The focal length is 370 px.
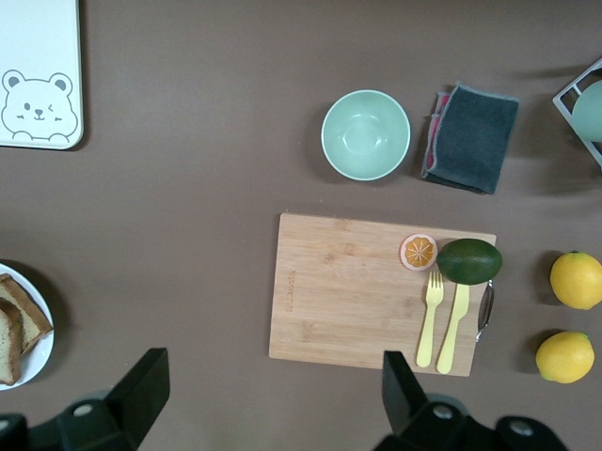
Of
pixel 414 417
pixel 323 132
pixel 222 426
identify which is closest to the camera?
pixel 414 417

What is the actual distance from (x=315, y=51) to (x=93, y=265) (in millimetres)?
484

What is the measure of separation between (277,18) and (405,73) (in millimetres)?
201

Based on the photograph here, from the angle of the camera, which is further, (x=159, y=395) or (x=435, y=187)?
(x=435, y=187)

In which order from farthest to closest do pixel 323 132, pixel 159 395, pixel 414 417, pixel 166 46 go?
pixel 166 46, pixel 323 132, pixel 159 395, pixel 414 417

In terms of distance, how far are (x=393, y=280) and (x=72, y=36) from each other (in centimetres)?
59.9

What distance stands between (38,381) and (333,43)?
2.434 ft

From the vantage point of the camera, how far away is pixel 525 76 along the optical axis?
522 mm

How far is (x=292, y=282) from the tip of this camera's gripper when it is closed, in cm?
40.5

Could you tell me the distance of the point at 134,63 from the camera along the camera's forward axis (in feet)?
1.754

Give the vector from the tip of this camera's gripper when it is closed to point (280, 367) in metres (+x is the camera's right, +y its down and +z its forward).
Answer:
(-0.027, 0.176, 0.444)

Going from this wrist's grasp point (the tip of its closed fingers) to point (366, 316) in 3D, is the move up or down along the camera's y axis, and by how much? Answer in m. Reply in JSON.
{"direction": "down", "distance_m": 0.081}

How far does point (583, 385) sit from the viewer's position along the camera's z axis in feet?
1.961

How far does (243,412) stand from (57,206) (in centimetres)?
45.9

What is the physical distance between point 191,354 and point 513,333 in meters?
0.531

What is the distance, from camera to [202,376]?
615 millimetres

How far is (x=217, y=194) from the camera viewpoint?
563 millimetres

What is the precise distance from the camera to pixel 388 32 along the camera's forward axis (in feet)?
1.700

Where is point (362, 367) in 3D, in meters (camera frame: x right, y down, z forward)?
(0.098, 0.234, 0.602)

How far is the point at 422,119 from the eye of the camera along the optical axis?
0.536 m

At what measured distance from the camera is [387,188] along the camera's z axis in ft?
1.818

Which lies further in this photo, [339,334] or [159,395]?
[339,334]

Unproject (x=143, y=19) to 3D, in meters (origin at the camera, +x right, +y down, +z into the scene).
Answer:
(-0.233, -0.303, 0.524)

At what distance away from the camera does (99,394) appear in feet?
2.054

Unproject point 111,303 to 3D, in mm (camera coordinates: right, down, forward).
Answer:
(-318, 127, 598)

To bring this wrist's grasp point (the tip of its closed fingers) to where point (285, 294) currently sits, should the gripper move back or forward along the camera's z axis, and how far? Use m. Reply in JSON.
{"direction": "forward", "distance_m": 0.408}
